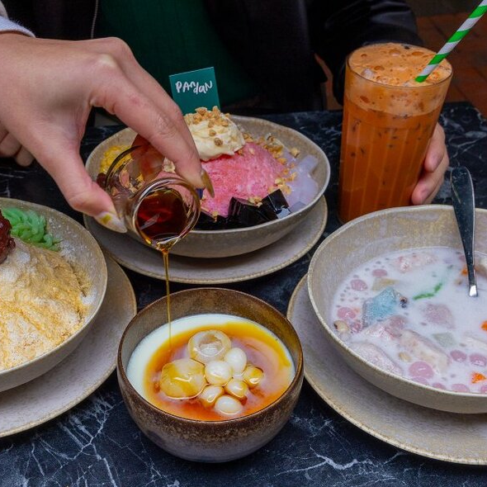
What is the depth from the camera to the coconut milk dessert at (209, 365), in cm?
59.6
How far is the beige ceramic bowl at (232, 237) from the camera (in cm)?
71.7
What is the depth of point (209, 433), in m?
0.555
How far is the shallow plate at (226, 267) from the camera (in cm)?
74.8
